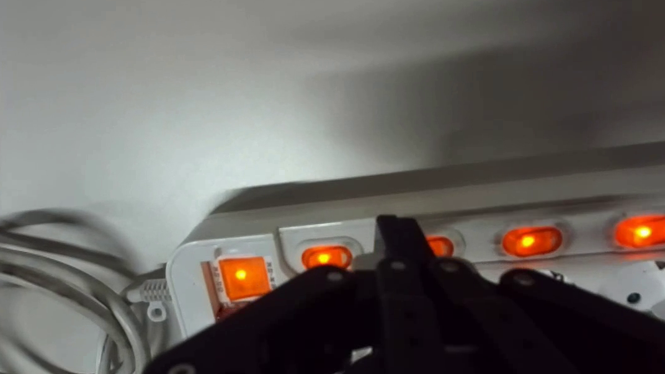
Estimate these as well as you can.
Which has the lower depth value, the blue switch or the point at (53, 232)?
There isn't a blue switch in this view.
how far away is the larger square switch from the camera in this shot
0.205 metres
For this image, determine the depth of the point at (204, 206).
0.236 metres
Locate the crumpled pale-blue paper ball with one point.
This image doesn't seem to have a crumpled pale-blue paper ball in it.
